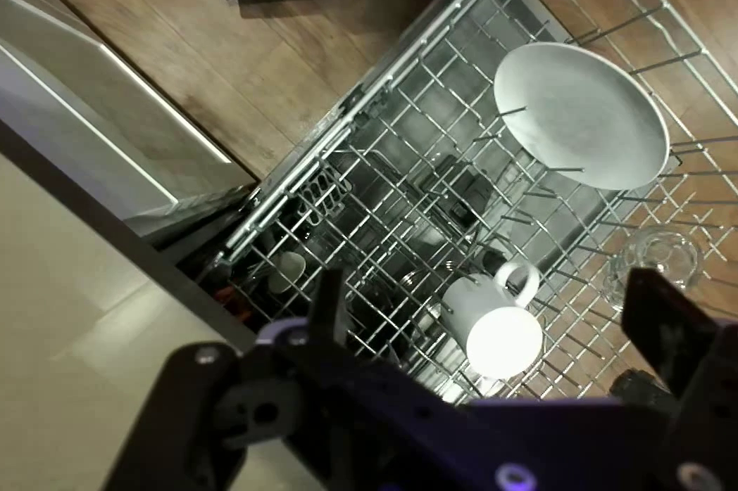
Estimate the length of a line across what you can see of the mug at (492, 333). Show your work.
True size ≈ 11.2 cm
Edges: (490, 276), (495, 378)
Size in the image = sqrt((495 - 490)^2 + (378 - 276)^2) = 102 px
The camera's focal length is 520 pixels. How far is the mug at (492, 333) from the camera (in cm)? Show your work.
Distance from the camera = focal length * true size / size in the image = 520 * 11.2 / 102 = 57.1 cm
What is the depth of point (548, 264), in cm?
66.5
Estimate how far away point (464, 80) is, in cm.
62.6
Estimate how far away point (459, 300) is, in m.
0.57
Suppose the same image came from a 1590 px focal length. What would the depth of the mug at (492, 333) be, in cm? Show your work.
Distance from the camera = focal length * true size / size in the image = 1590 * 11.2 / 102 = 174.6 cm
